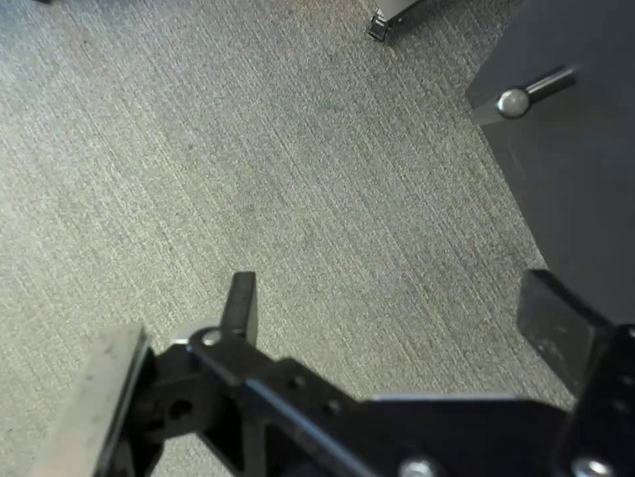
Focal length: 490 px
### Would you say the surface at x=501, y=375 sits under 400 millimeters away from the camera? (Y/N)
N

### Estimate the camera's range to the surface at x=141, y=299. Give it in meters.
~1.092 meters

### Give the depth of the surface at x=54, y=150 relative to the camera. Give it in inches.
~41.8 inches

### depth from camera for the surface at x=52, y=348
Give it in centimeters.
~117.0 centimeters

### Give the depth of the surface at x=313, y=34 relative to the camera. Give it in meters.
~0.881 meters

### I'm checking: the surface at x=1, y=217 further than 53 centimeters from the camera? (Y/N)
Y

